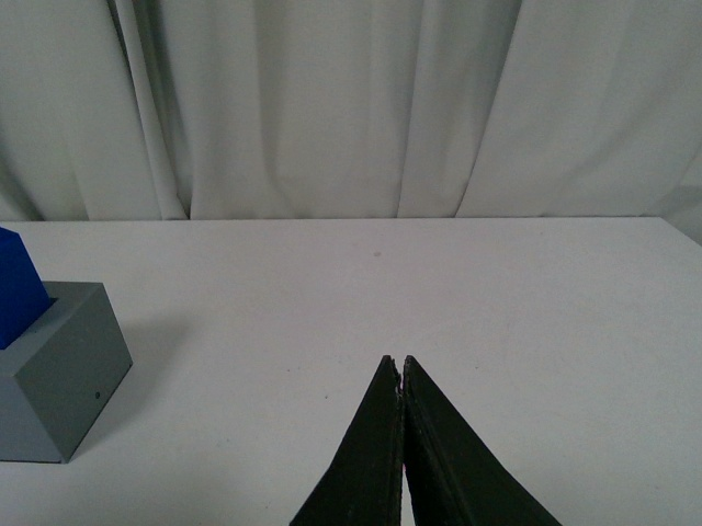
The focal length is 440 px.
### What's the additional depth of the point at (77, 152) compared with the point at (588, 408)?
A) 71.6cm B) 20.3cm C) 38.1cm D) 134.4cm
B

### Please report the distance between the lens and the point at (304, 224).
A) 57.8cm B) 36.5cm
A

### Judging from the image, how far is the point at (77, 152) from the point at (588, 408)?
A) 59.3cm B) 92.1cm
A

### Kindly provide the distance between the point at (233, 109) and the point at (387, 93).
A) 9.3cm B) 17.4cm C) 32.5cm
B

